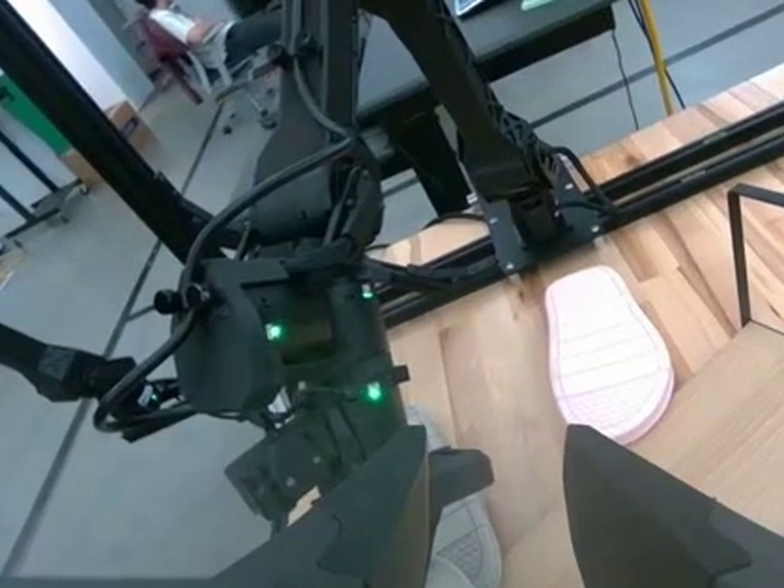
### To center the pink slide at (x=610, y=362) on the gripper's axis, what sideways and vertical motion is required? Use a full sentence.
To center the pink slide at (x=610, y=362) on the tool axis, the gripper moves 12.7 centimetres right and 14.0 centimetres down.

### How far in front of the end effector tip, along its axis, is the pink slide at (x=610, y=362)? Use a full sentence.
Projected onto the approach axis, the distance from the fingertips to the pink slide at (x=610, y=362) comes to 37.9 centimetres.

